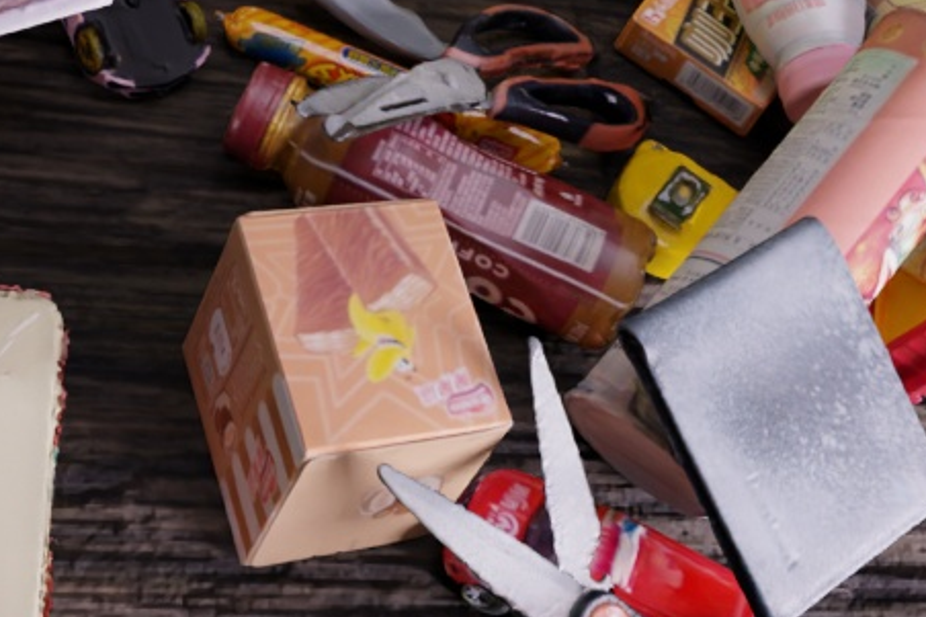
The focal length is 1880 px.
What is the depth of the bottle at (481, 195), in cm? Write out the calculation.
Edge pixels: (239, 99), (637, 300)
Actual span: about 17.9 cm
Span in the image = sqrt((637 - 239)^2 + (300 - 99)^2) = 446 px
Depth = focal length * actual span / span in the image = 1880 * 17.9 / 446 = 75.5 cm
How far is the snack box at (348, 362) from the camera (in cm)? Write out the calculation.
Edge pixels: (297, 207), (389, 544)
Actual span: about 12.5 cm
Span in the image = sqrt((389 - 297)^2 + (544 - 207)^2) = 349 px
Depth = focal length * actual span / span in the image = 1880 * 12.5 / 349 = 67.3 cm
